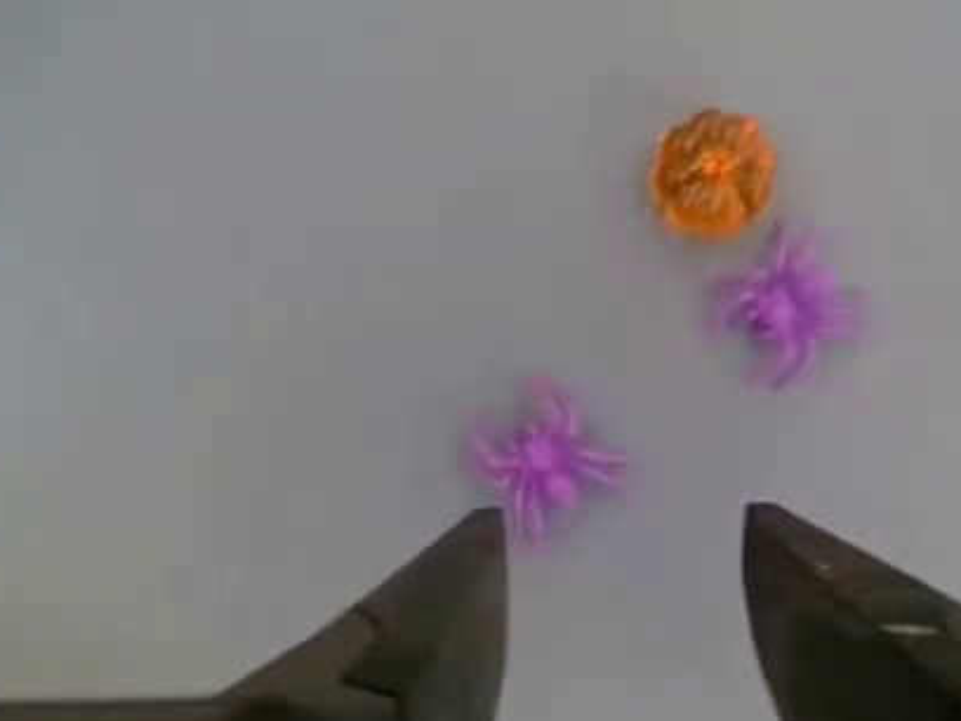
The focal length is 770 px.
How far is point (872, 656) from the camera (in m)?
0.073
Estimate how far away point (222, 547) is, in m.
0.155
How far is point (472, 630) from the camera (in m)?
0.087
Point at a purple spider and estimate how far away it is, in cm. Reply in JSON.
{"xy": [533, 460], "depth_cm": 15.6}
